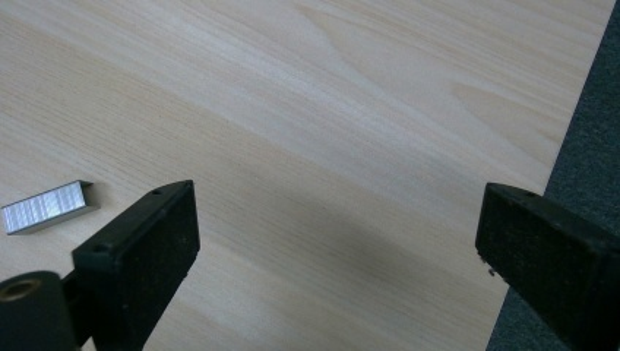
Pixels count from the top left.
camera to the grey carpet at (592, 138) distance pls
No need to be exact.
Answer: 0.75 meters
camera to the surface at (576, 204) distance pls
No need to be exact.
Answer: 0.72 meters
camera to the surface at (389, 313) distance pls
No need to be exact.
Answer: 0.14 meters
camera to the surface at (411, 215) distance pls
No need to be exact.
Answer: 0.14 meters
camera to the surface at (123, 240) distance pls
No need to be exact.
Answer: 0.06 meters
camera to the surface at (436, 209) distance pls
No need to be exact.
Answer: 0.14 meters
